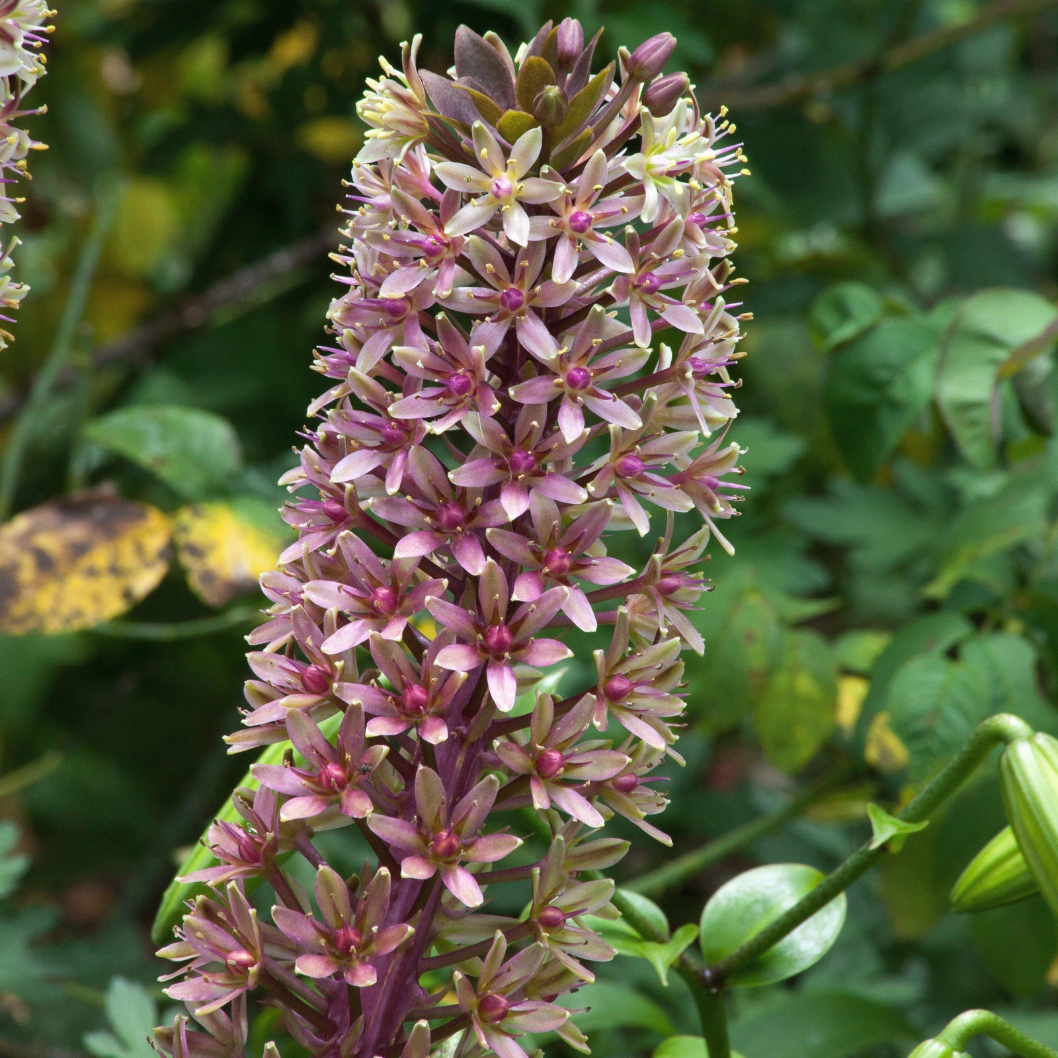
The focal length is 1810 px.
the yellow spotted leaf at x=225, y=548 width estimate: 3 cm
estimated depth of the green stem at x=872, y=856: 37 cm
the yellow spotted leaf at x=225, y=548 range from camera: 53 cm
